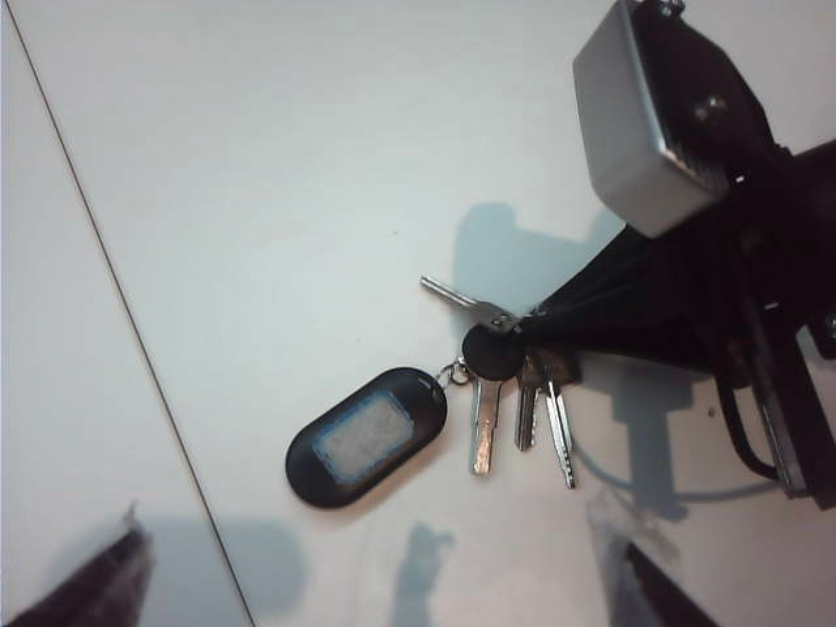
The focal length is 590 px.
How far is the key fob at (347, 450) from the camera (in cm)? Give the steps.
Physical size ≈ 6.9 cm
Endpoints: (294, 490), (437, 383)
Size in the image = √((437 - 294)² + (490 - 383)²) = 179 px
Depth = focal length · physical size / size in the image = 590 · 6.9 / 179 = 22.7 cm
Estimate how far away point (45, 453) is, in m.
0.23
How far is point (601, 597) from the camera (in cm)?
22.7
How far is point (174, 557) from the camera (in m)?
0.22
